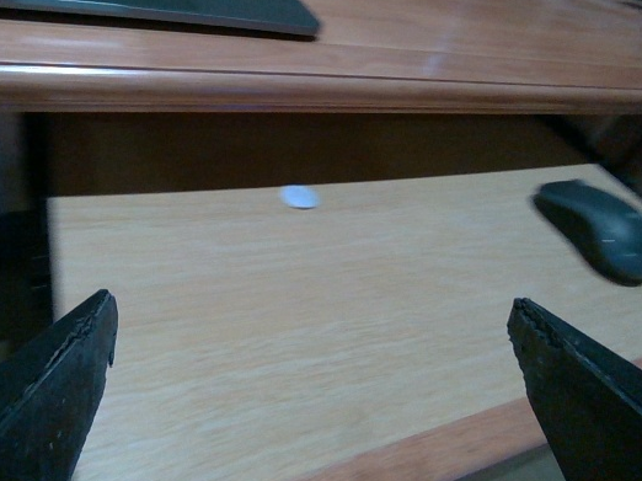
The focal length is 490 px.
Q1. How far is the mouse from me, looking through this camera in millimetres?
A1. 347 mm

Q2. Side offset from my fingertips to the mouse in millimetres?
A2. right by 237 mm

